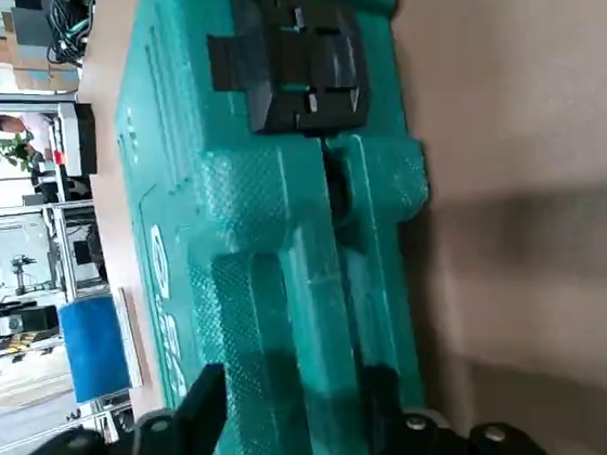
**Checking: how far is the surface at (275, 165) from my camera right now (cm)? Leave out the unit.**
13.4

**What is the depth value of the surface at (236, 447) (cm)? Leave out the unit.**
15.9

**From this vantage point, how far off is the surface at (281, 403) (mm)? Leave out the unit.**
158

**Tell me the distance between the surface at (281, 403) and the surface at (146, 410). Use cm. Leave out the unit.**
99.7

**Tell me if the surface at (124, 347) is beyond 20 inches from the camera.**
Yes.

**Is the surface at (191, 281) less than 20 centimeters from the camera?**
Yes.

